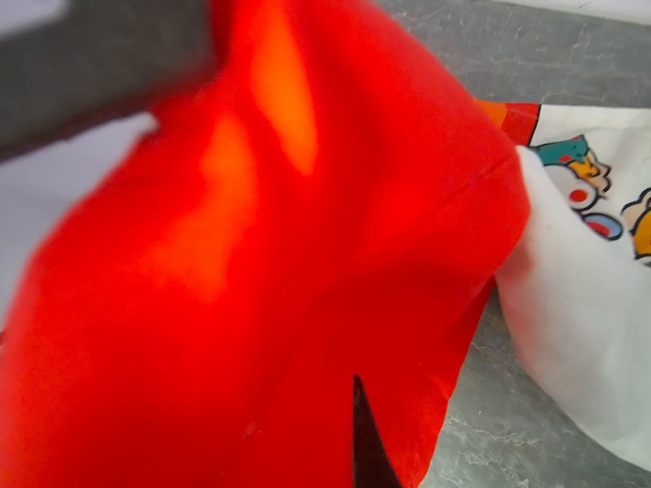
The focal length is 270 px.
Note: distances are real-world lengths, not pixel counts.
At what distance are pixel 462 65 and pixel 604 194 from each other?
0.831 feet

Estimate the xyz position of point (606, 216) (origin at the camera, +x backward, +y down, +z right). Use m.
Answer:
(-0.252, -0.025, 0.278)

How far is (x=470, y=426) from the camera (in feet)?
0.844

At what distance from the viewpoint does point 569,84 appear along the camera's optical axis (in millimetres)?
324

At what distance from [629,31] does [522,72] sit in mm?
130

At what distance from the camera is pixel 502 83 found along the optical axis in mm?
358

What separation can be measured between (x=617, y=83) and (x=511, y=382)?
356 mm

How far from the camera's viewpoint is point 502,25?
15.29 inches

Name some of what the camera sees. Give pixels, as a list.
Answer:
- hood [243, 253]

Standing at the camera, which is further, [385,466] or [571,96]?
[571,96]

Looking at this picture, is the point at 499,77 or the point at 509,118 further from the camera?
the point at 499,77

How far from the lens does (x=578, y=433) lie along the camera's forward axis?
22.9 centimetres

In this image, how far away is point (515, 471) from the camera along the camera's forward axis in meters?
0.237

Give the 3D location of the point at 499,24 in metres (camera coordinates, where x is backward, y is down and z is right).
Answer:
(-0.391, -0.315, 0.265)

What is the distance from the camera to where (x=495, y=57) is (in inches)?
14.75

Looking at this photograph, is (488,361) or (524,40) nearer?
(488,361)

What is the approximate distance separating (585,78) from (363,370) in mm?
436

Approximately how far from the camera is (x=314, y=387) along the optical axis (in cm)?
15.0
